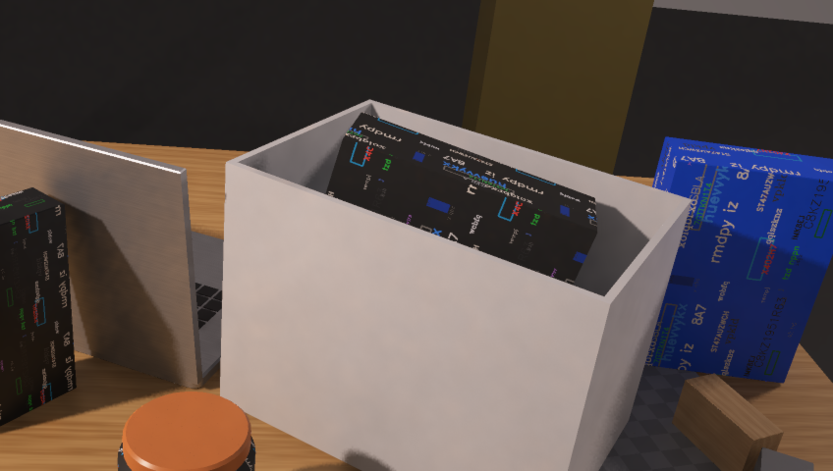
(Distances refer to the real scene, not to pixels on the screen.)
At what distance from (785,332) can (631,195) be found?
10.17 inches

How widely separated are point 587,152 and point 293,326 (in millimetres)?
1735

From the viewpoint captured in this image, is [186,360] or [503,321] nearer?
[503,321]

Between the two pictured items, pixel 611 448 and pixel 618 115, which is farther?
pixel 618 115

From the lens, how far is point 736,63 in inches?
172.63

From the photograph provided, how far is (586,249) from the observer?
676 mm

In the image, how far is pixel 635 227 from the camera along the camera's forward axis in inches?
29.21

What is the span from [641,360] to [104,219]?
45.1 cm

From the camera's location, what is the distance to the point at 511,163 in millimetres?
777

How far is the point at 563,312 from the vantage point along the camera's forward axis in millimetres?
575

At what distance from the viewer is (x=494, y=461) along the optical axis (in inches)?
25.49

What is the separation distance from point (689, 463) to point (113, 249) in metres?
0.508

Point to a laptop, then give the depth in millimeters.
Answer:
(127,253), 721 millimeters

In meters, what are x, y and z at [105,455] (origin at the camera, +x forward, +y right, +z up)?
(0.701, -0.239, -0.169)

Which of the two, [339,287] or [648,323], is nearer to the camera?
[339,287]

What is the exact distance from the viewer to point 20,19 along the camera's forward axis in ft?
11.962

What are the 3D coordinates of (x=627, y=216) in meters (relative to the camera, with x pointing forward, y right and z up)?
(0.742, 0.171, 0.016)

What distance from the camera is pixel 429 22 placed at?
438.0 centimetres
